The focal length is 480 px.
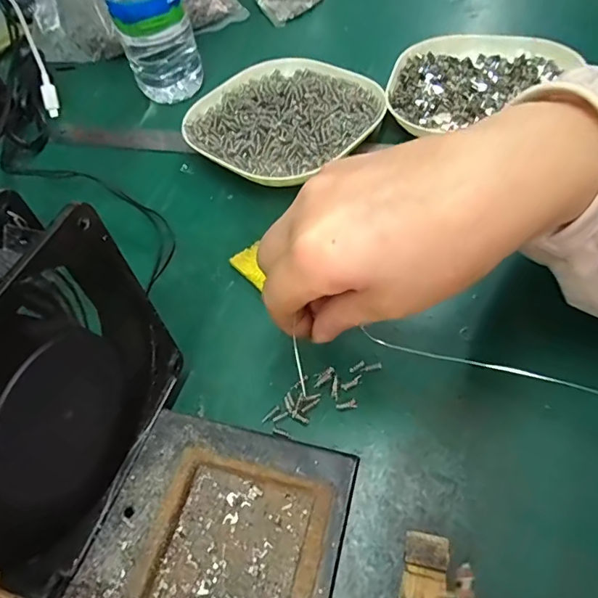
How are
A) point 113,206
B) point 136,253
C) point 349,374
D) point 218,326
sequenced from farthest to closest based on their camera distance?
point 113,206 > point 136,253 > point 218,326 > point 349,374

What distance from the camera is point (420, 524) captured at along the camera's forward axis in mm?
213

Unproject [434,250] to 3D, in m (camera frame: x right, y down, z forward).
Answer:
(0.049, -0.017, 0.172)

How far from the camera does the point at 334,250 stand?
0.179m

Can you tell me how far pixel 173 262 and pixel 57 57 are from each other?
1.101ft

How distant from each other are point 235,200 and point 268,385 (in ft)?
0.500

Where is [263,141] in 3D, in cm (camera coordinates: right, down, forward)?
(-2.8, -12.2, 37.0)

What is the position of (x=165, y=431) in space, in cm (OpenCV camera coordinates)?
(-6.7, 6.7, 24.1)

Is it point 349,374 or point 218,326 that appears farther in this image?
point 218,326

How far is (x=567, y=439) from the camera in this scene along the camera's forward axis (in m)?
0.228

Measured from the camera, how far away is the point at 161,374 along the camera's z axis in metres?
0.245

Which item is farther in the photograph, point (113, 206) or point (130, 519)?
point (113, 206)

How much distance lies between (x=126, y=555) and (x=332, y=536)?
0.295 feet

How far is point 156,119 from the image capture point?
0.427m

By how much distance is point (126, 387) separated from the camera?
0.715 feet

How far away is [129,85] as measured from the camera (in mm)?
458

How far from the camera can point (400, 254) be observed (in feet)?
0.571

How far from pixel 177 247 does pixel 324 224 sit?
0.579 feet

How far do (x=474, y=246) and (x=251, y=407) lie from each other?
14.4 centimetres

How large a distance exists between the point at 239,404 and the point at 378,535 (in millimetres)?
94

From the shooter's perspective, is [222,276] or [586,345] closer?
[586,345]

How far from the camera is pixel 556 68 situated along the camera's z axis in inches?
15.02

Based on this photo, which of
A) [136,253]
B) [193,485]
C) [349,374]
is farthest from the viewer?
[136,253]
